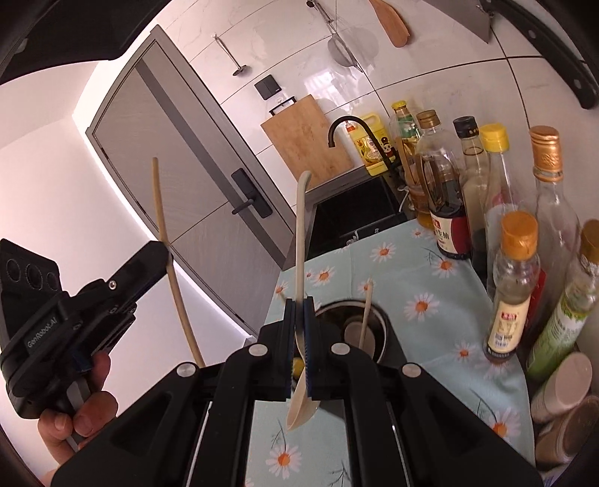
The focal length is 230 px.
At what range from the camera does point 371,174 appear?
0.882m

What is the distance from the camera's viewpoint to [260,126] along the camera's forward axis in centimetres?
89.9

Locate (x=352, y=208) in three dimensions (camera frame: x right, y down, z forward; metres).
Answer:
(0.238, -0.171, 0.960)

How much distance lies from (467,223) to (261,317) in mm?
1589

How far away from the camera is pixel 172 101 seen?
0.856 metres

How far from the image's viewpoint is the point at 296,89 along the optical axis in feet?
2.561

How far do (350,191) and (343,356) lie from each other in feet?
3.000

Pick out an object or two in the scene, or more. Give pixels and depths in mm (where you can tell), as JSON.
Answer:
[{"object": "pale wooden spoon", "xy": [300, 240]}, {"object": "black cylindrical holder", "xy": [389, 337], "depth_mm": 167}]

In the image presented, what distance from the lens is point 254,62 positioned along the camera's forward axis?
0.720 metres

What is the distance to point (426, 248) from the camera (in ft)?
1.387

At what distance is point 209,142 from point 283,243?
66.9cm

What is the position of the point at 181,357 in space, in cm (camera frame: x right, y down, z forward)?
(-77.2, 72.4, 126.5)

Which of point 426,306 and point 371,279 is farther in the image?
point 371,279

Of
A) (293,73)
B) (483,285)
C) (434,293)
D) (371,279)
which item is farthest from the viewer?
(293,73)

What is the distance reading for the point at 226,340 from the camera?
1.659m

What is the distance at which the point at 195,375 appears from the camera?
2.54 inches

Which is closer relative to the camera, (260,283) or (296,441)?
(296,441)

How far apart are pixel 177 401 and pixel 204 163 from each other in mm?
1190
